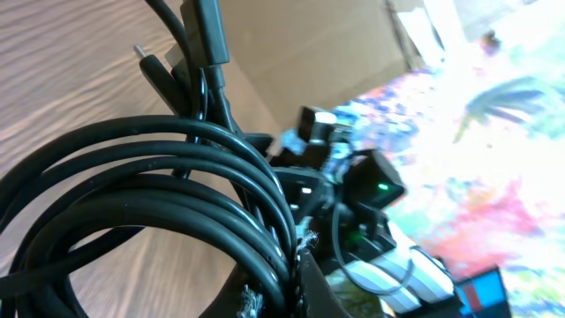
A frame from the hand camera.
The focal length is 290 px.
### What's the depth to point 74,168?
8.1cm.

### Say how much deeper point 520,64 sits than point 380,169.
70.5cm.

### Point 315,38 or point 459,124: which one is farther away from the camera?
Point 459,124.

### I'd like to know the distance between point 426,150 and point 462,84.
28.4cm.

